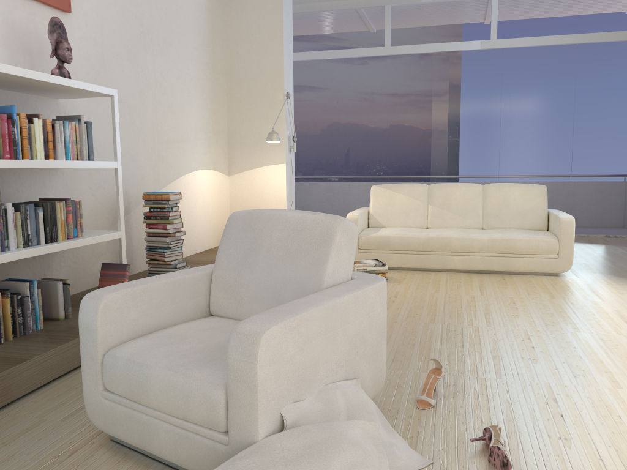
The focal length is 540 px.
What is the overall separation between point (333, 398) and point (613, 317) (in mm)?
2745

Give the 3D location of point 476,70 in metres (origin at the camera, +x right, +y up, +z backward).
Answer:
(2.41, 2.43, -8.03)

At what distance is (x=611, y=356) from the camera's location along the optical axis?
297 centimetres

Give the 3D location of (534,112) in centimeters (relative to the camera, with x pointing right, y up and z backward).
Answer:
(321, 178, -789)

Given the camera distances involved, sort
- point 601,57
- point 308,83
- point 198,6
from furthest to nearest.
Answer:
point 308,83 > point 601,57 > point 198,6

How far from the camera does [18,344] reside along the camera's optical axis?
9.06ft

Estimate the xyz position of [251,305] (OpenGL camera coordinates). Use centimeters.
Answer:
(-26, -30, -230)

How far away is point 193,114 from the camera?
5534 mm

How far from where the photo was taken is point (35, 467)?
75.2 inches

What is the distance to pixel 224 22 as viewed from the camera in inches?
245

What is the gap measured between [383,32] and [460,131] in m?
7.19

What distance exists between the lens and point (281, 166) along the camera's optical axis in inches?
246

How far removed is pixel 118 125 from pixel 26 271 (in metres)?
1.10

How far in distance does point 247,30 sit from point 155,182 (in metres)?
2.35

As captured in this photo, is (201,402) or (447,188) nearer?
(201,402)

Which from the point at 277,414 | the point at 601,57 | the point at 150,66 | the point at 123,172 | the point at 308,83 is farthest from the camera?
the point at 308,83

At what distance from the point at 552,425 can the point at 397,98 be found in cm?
1282

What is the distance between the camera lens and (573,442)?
2.05 metres

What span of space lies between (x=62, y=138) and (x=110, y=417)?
1.81 meters

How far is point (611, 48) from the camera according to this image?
7.55 m

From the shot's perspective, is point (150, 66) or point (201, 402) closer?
point (201, 402)

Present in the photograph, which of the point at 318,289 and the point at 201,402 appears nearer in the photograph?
the point at 201,402

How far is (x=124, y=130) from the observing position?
4.40 metres
